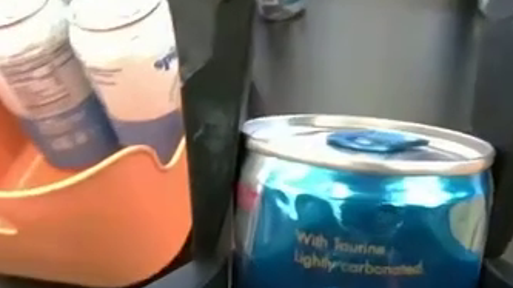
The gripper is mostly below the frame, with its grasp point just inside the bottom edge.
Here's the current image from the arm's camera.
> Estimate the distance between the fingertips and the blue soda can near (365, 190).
Around 3.7 cm.
